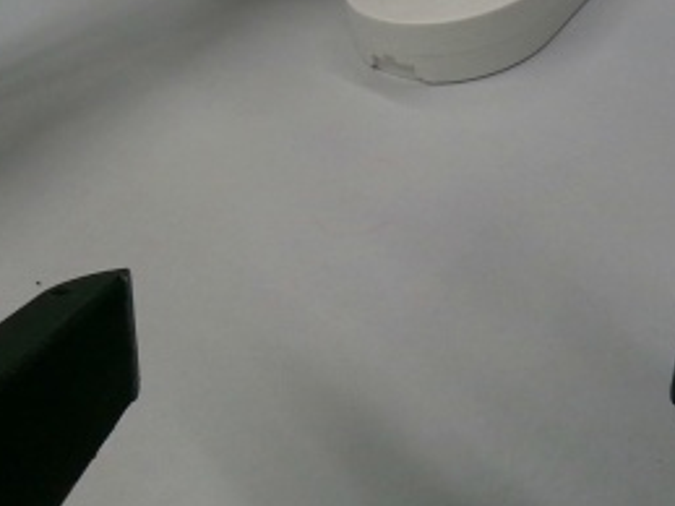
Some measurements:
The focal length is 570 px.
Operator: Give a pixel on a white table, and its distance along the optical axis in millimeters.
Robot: column 381, row 256, 201 mm
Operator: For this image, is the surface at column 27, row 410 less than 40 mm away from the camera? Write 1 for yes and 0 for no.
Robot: 0
